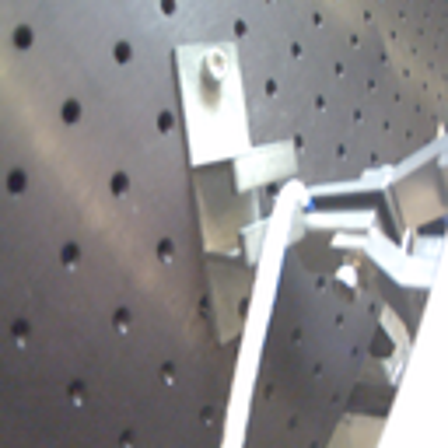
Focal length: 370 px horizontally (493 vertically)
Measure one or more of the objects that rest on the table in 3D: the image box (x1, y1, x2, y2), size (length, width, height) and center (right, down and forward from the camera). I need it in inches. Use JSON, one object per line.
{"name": "metal bracket", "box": [175, 42, 298, 343], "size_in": [3.4, 1.2, 1.1], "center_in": [0.3, -0.4, 5.3]}

